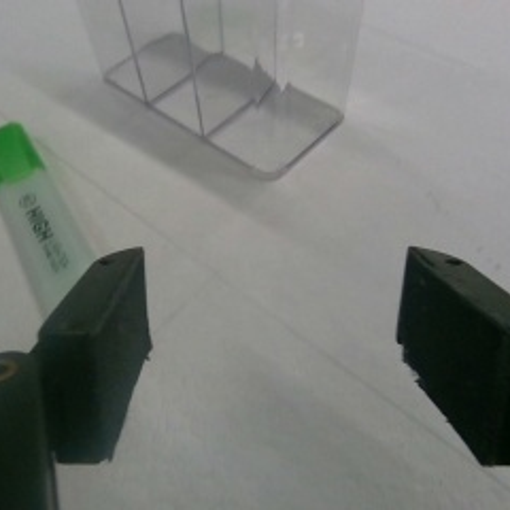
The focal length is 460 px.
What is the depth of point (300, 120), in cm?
22.5
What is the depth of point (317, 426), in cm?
14.8
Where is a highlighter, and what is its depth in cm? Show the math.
Position in the image: (32, 219)
Endpoints: (7, 227), (64, 202)
Size in pixels = √((64 - 7)² + (227 - 202)²) = 62 px
Physical size ≈ 2.5 cm
Distance = focal length × physical size / size in pixels = 460 × 2.5 / 62 = 18.5 cm
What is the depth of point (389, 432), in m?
0.146
